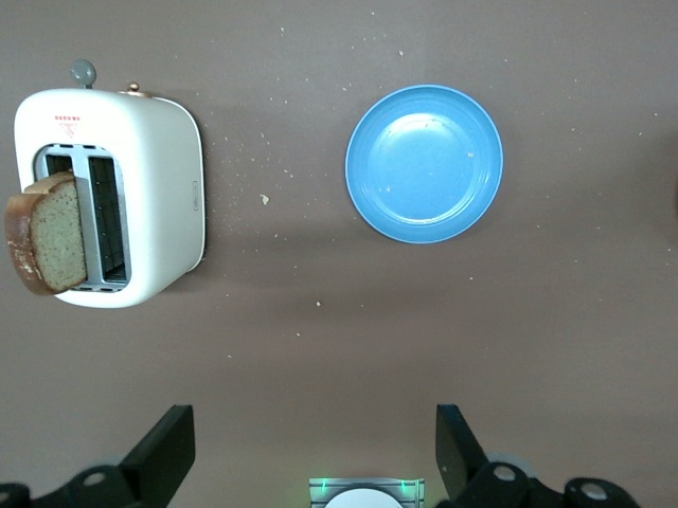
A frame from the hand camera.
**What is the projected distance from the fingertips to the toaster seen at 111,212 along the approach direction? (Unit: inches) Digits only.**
11.0

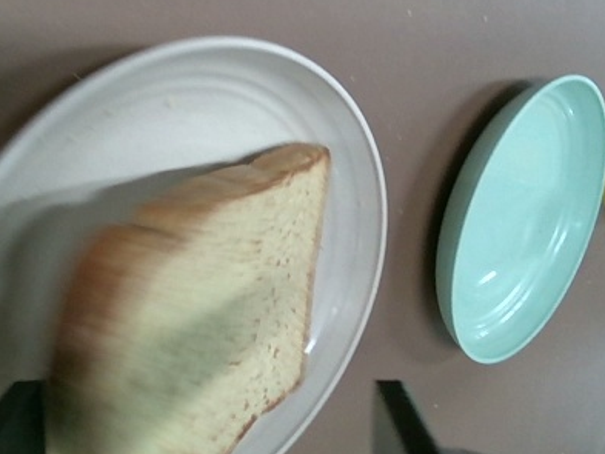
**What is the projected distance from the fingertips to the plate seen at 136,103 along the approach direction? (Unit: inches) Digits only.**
1.9

